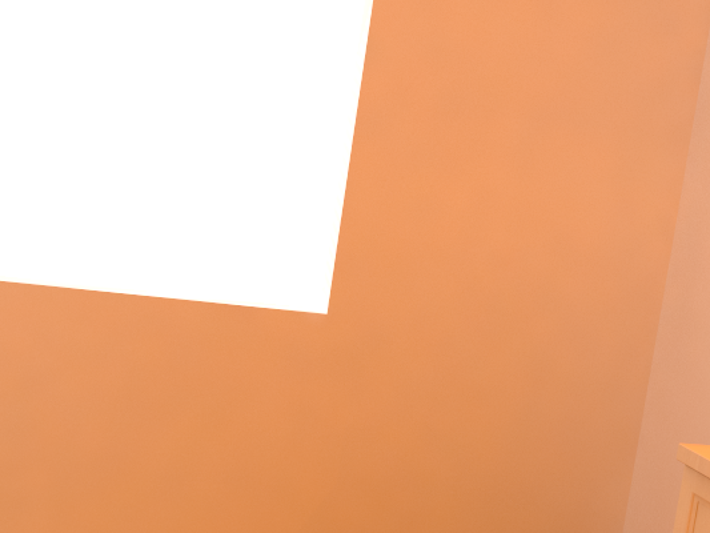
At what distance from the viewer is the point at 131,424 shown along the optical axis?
3498mm

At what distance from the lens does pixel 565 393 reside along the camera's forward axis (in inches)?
152

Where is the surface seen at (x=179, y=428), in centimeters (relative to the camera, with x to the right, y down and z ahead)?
(-52, 48, 354)

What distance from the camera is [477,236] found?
370 centimetres

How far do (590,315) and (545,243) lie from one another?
0.30 meters

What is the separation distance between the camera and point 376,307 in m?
3.64

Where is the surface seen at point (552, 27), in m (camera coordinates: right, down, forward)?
(0.62, -0.75, 3.66)

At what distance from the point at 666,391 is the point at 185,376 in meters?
1.55

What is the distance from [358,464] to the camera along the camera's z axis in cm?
370

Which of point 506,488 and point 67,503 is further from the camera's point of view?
point 506,488

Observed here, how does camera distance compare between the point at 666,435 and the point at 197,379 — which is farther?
the point at 666,435

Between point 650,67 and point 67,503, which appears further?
point 650,67

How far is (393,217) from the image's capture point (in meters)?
3.62

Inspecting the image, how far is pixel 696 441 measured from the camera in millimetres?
3628

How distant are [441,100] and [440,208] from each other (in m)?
0.33

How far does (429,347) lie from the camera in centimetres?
371

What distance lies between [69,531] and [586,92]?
6.77 feet

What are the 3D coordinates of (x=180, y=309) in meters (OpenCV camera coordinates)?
(-0.51, 0.13, 3.49)

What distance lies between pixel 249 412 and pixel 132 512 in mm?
447

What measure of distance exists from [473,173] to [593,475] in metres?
1.11

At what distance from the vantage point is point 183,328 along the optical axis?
3496 mm
